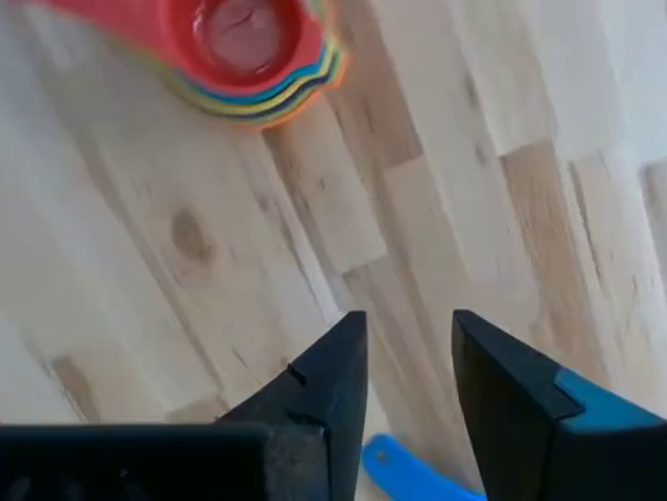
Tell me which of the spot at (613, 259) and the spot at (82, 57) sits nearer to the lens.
the spot at (82, 57)
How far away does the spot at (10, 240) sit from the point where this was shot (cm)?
27.8 cm
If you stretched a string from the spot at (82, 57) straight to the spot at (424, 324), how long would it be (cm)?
25.8 cm
